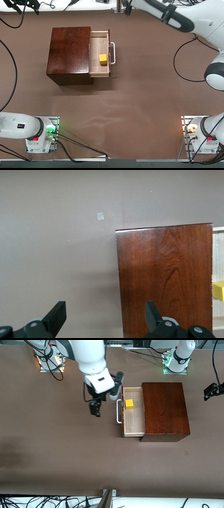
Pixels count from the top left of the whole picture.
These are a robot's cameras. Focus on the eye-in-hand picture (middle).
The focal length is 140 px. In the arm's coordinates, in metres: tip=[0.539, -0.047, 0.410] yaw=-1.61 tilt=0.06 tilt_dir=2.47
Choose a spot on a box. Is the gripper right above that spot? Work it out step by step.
Box: at (164, 275)
Spot straight below the gripper: (114, 256)
Offset right in the image ≈ 0.142 m
Offset up in the image ≈ -0.023 m
Image right, in the arm's axes = (cos(yaw), sin(yaw)) = (cos(-1.61), sin(-1.61)) = (-0.039, -0.999)
Image up, in the arm's axes = (-sin(yaw), cos(yaw)) = (0.999, -0.039)
Move = offset right * image right + offset up * image up = 0.142 * (-0.039, -0.999) + (-0.023) * (0.999, -0.039) = (-0.029, -0.141) m
Target = tip + move = (0.539, -0.047) + (-0.029, -0.141) = (0.510, -0.188) m
Length of the move = sqrt((-0.029)^2 + (-0.141)^2) = 0.144 m
Lined up (within 0.02 m)? 0.144 >= 0.02, so no
